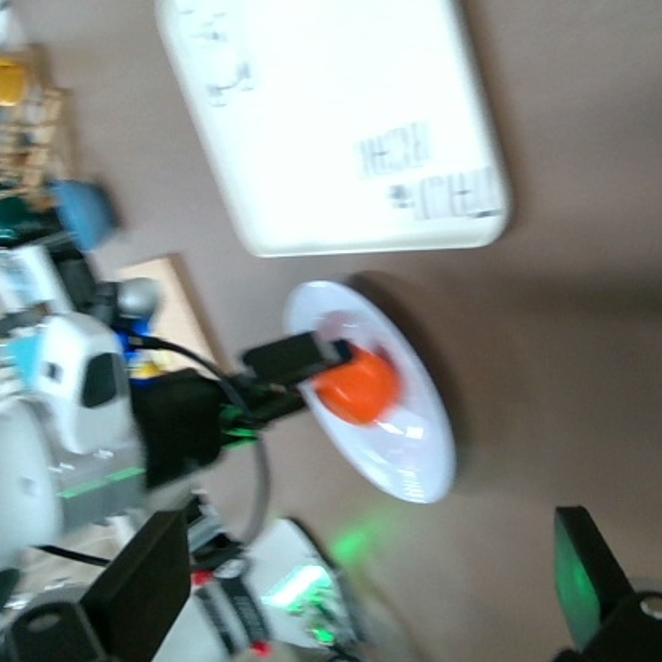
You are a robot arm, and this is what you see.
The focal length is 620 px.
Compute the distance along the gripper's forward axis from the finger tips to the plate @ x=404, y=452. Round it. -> ~0.39 m
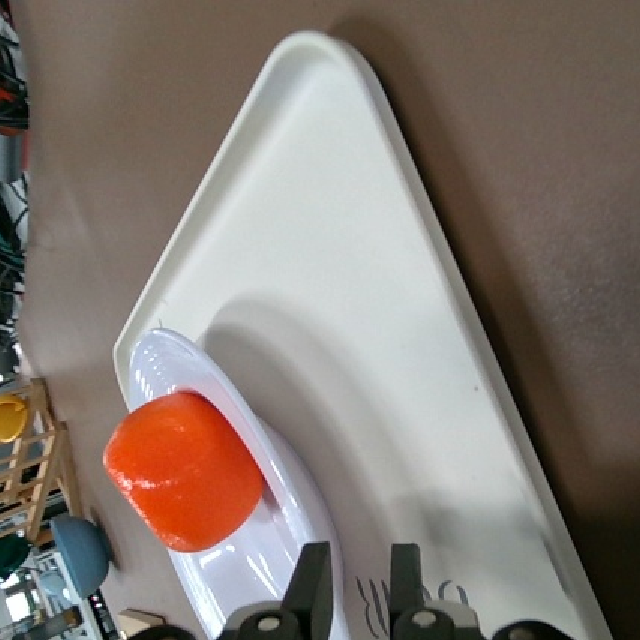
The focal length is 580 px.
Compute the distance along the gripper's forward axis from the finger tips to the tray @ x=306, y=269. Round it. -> ~0.06 m
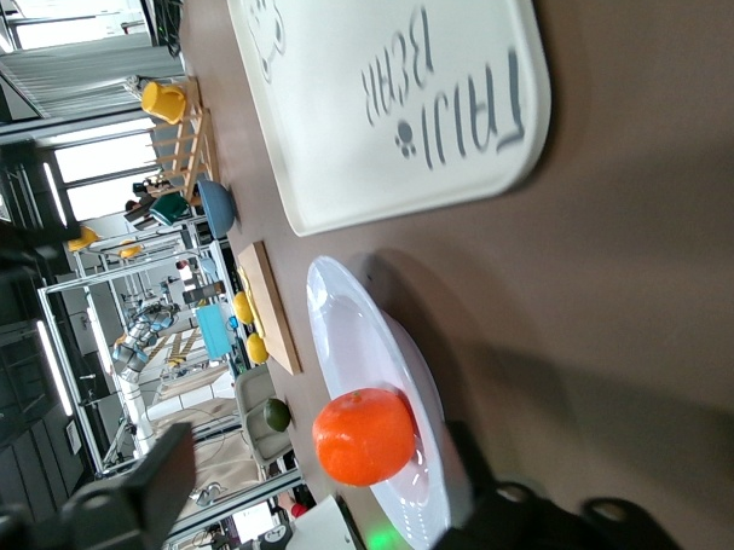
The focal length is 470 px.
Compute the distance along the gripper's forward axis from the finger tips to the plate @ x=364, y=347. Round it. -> ~0.22 m
